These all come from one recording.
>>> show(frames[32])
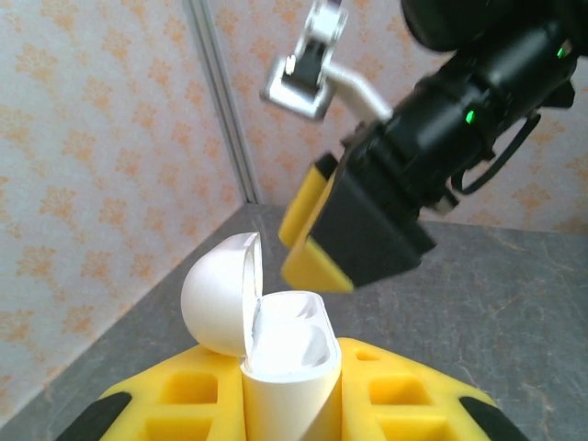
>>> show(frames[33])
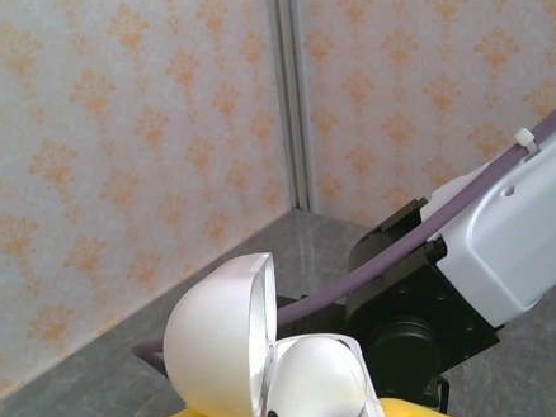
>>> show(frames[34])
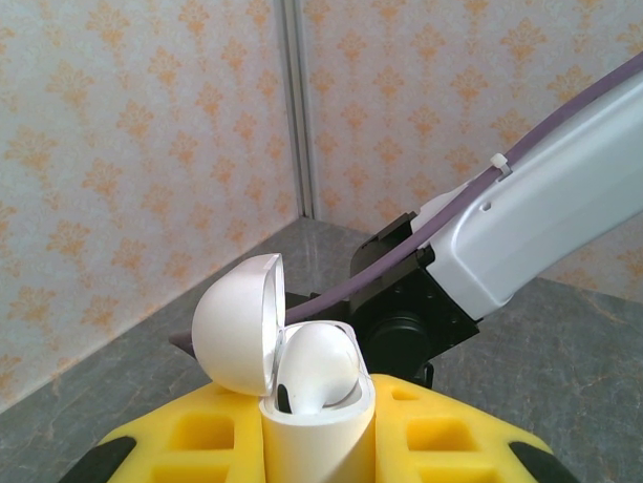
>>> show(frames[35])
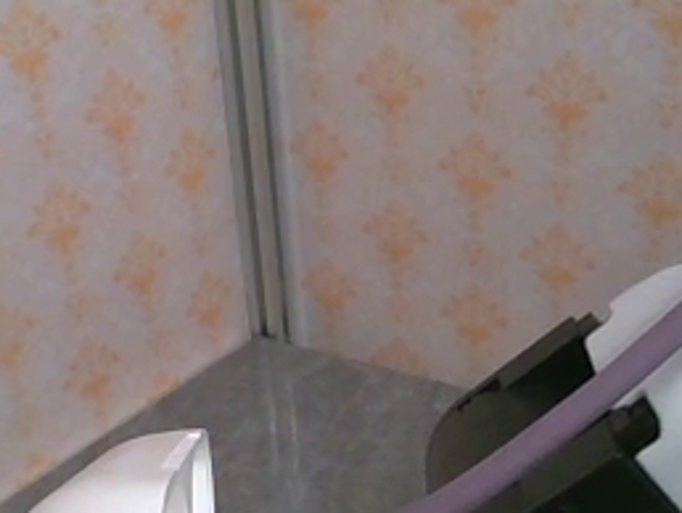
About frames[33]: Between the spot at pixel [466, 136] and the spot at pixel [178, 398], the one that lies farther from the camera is the spot at pixel [466, 136].
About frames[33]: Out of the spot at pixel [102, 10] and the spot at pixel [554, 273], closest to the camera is the spot at pixel [554, 273].
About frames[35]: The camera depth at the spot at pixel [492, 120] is 78.2 cm.
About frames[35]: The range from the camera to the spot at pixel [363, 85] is 83.4 cm.
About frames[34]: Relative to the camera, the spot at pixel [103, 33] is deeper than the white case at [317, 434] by 46.2 cm.
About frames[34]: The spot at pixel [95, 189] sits 56.5 cm from the camera.
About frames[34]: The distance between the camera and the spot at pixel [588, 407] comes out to 45.1 cm.
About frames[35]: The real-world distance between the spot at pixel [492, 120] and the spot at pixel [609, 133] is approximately 8.7 cm.
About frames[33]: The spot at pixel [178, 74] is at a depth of 70.7 cm.
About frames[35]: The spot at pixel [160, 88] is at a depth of 81.5 cm.
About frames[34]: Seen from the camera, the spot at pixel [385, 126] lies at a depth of 76.5 cm.
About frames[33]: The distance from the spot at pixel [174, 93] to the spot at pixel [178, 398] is 40.5 cm.
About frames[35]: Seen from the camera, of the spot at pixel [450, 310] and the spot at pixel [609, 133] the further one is the spot at pixel [450, 310].
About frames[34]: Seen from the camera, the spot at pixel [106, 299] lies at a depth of 61.4 cm.
